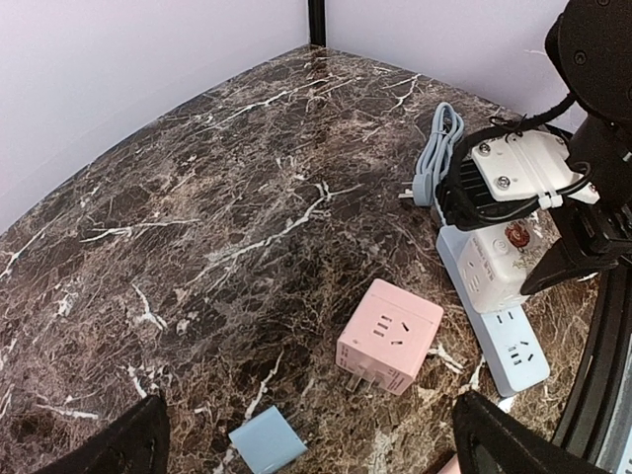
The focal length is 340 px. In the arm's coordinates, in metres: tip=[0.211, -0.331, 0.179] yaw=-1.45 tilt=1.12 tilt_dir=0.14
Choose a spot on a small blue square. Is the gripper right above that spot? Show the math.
Small blue square: pixel (267, 441)
Where the gripper would land: (321, 453)
Gap right in the picture ≈ -0.038 m
Gap up in the picture ≈ 0.006 m
Picture right, in the arm's axes = (cos(yaw), sin(yaw)) = (cos(-1.45), sin(-1.45)) = (0.121, -0.993)
Picture up, in the arm's axes = (-sin(yaw), cos(yaw)) = (0.993, 0.121)
Move = gap right × picture right + gap up × picture up = -0.038 × (0.121, -0.993) + 0.006 × (0.993, 0.121) = (0.001, 0.038) m
Target = tip + move = (0.211, -0.331) + (0.001, 0.038) = (0.212, -0.293) m
Length of the move = √(0.001² + 0.038²) = 0.038 m
Lined up (within 0.02 m)? 0.038 ≥ 0.02, so no
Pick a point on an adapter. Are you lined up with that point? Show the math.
Adapter: pixel (382, 346)
Where the gripper would land: (321, 453)
Gap right in the picture ≈ 0.042 m
Gap up in the picture ≈ 0.065 m
Picture right, in the arm's axes = (cos(yaw), sin(yaw)) = (cos(-1.45), sin(-1.45)) = (0.121, -0.993)
Picture up, in the arm's axes = (-sin(yaw), cos(yaw)) = (0.993, 0.121)
Move = gap right × picture right + gap up × picture up = 0.042 × (0.121, -0.993) + 0.065 × (0.993, 0.121) = (0.070, -0.034) m
Target = tip + move = (0.211, -0.331) + (0.070, -0.034) = (0.281, -0.365) m
Length of the move = √(0.070² + (-0.034)²) = 0.078 m
Lined up (within 0.02 m)? 0.078 ≥ 0.02, so no
